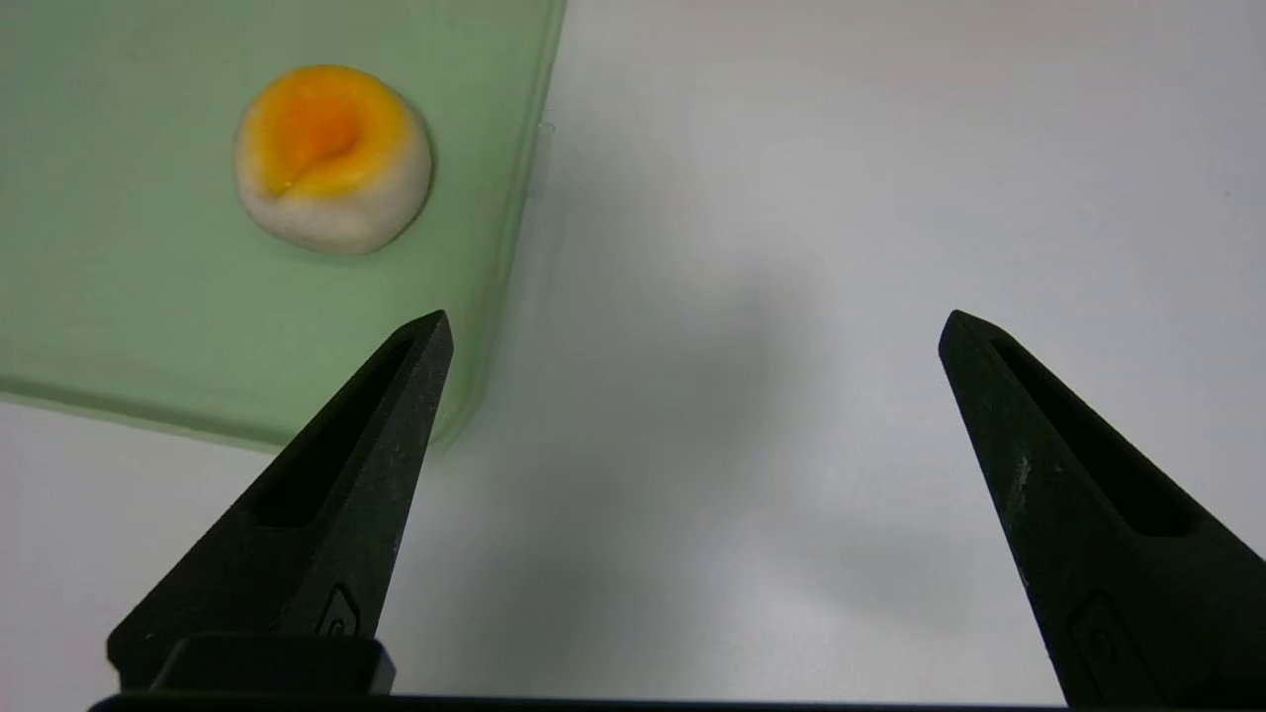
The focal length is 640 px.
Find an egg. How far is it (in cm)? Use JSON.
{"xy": [331, 151], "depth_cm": 21.5}
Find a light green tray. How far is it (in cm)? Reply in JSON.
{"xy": [191, 327], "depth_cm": 24.3}
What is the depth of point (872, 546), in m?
0.218
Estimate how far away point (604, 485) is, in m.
0.227
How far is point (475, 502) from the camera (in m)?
0.229
